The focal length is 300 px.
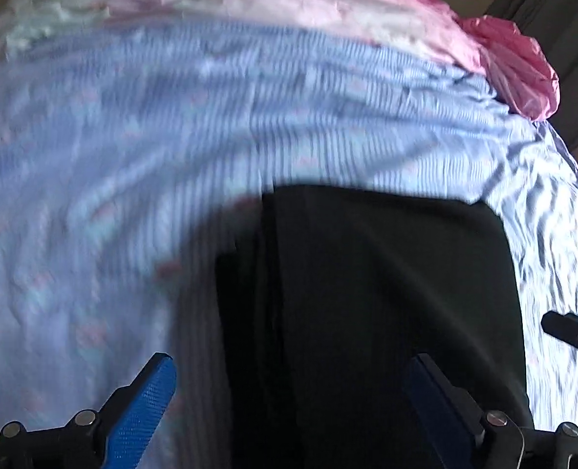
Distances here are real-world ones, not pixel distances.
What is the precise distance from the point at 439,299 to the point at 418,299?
0.021 meters

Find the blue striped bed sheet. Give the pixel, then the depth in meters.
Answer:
(196, 128), 0.250 meters

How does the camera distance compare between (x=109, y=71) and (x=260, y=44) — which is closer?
(x=109, y=71)

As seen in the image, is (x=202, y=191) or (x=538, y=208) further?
(x=538, y=208)

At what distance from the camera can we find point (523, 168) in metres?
0.384

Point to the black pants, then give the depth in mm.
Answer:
[382,347], 161 mm

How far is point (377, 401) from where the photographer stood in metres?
0.143

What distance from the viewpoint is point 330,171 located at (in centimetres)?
24.5

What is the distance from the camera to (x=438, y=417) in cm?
7.4

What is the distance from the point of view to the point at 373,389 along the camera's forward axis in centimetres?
14.7

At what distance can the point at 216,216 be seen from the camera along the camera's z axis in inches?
8.00

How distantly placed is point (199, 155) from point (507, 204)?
1.237 feet

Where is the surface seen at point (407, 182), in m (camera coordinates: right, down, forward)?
(0.110, -0.051, 0.263)

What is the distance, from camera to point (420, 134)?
1.004 feet

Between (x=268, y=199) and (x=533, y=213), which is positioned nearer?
(x=268, y=199)

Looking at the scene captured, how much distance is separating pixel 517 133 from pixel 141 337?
0.650 m

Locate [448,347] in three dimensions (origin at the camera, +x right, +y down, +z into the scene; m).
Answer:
(0.107, 0.072, 0.168)

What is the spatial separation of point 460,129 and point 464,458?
0.414 meters

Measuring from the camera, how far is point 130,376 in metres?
0.148
